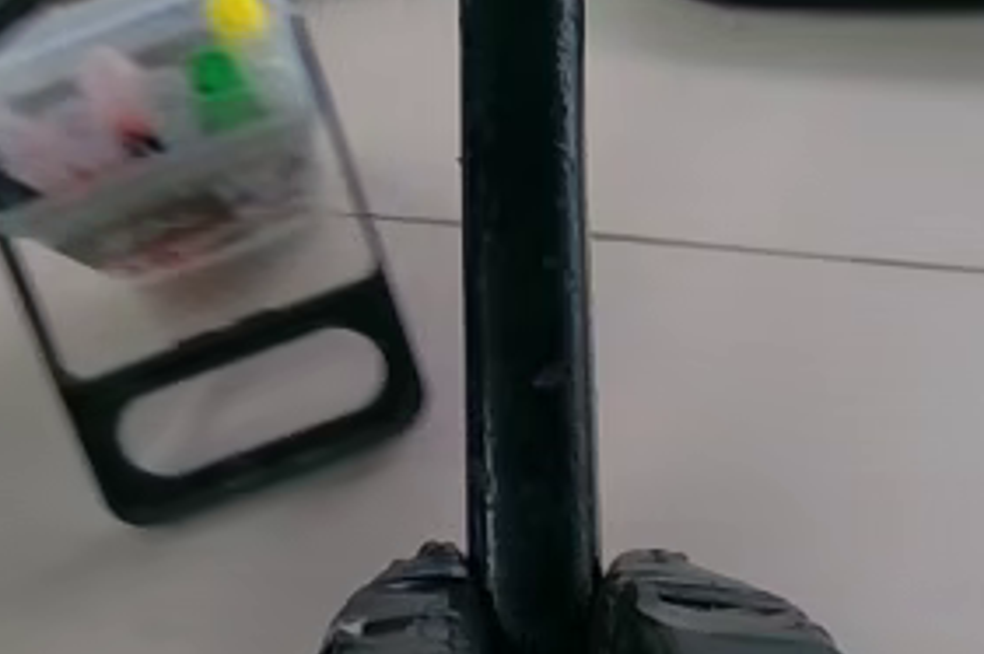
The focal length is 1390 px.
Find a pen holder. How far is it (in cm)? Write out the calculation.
Location: (159, 162)
Endpoints: (90, 3), (270, 481)
Span in the image = sqrt((270 - 90)^2 + (481 - 3)^2) = 511 px
True span ≈ 10.1 cm
Distance from the camera = focal length * true span / span in the image = 1390 * 10.1 / 511 = 27.5 cm
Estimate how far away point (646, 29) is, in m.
0.40
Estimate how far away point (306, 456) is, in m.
0.29
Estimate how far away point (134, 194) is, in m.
0.28
